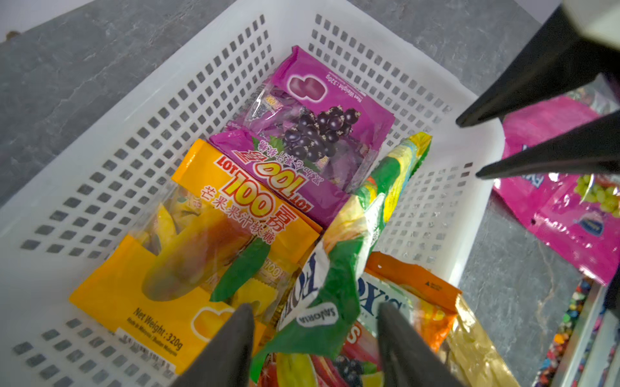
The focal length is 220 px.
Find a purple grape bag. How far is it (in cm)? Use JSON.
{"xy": [306, 137], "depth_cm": 21.1}
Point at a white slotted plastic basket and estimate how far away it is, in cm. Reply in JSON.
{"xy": [72, 214], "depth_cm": 15.1}
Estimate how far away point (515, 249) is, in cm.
28.9
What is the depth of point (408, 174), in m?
0.126
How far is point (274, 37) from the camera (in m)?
0.234
